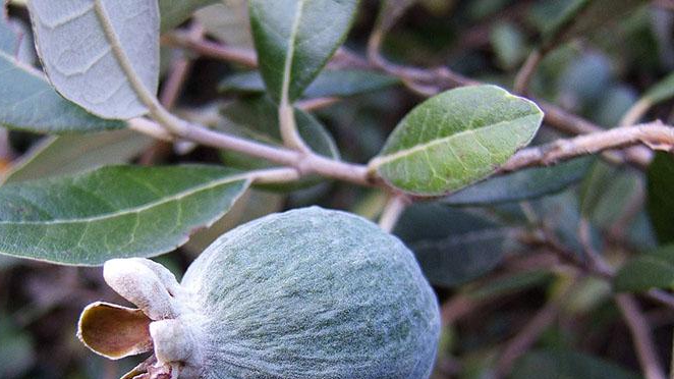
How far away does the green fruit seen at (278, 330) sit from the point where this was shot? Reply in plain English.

Roughly 6.6 in from the viewpoint.

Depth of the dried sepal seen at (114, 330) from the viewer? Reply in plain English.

It's 6.6 in away.

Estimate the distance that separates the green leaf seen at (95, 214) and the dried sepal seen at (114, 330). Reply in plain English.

Somewhere around 1.2 in.

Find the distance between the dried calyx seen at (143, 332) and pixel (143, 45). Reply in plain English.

Straight line: 2.0 in.

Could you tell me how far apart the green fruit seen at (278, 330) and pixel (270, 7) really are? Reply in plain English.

approx 2.5 in

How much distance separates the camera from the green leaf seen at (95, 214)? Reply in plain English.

7.6 in from the camera.

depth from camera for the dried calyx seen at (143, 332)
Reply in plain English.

The depth is 6.7 in.

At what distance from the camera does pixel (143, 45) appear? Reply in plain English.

Maybe 7.6 in.

